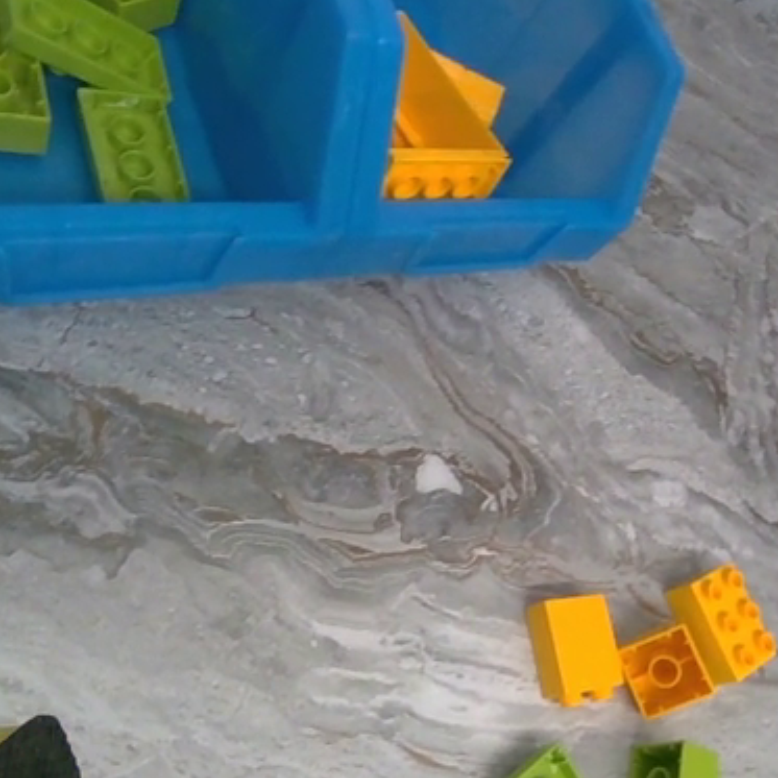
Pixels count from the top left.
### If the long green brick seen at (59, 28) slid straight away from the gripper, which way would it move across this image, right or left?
Left.

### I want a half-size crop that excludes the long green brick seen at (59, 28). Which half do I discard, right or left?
Left.

